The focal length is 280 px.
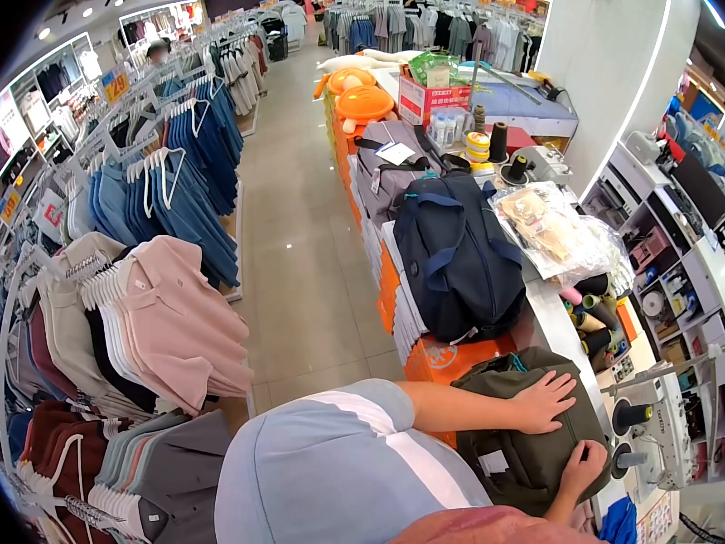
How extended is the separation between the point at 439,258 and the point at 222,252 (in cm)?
108.2

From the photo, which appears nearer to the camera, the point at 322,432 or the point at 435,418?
the point at 322,432

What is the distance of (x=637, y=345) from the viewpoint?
0.649m

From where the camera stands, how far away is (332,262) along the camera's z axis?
6.053 ft

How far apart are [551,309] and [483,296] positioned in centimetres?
26.6

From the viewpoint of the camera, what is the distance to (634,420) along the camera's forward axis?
416 millimetres

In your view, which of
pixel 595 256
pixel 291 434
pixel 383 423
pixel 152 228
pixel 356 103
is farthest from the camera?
pixel 356 103

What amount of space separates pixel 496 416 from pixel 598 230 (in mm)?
848

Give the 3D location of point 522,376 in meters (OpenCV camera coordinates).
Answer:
(0.345, 0.225, 0.505)

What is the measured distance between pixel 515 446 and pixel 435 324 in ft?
1.325

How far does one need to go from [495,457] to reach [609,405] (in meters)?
0.401

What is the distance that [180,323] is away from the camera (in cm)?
71.3

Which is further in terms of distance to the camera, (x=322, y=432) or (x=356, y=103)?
(x=356, y=103)

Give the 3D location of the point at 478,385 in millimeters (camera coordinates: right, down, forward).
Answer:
(254, 250, 545)

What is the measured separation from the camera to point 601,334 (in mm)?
592

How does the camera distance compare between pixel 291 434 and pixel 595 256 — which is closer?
pixel 291 434

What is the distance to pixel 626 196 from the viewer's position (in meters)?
1.288

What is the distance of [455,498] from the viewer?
19.1 centimetres

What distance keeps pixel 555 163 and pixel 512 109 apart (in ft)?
3.105

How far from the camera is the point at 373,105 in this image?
3.941 feet

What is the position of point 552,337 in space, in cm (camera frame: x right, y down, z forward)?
(51.3, 17.4, 61.7)

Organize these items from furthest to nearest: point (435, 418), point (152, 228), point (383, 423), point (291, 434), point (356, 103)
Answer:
point (356, 103), point (152, 228), point (435, 418), point (383, 423), point (291, 434)

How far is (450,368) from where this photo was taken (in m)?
0.805
